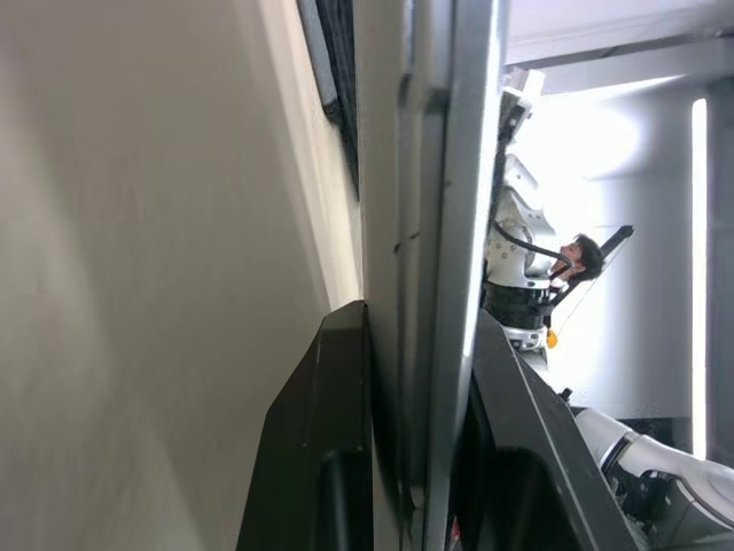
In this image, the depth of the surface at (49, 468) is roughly 6.3 cm.
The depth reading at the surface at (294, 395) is 6.6 cm.
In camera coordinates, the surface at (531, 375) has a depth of 6.8 cm.
